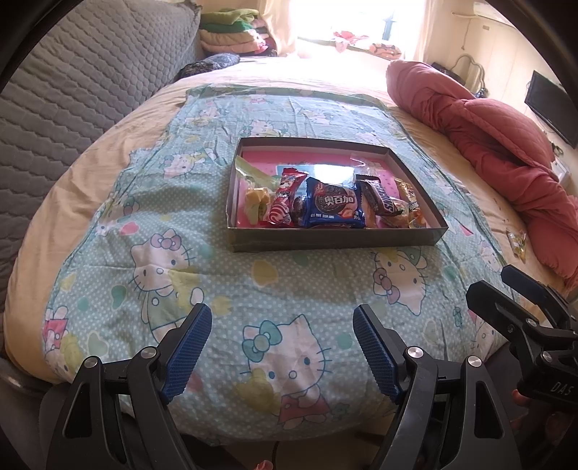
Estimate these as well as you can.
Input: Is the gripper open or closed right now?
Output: Open
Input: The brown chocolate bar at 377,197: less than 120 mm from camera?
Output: No
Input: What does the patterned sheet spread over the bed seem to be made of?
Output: Soft fabric
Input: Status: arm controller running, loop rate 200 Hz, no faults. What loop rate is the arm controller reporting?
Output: 200 Hz
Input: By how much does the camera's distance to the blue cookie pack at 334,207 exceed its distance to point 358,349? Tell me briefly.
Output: The blue cookie pack at 334,207 sits 48 mm further back.
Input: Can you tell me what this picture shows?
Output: A tray of wrapped snacks sits on a bed covered with a pale blue cartoon-cat sheet, with black gripper fingers in the foreground and a rumpled red quilt to the right.
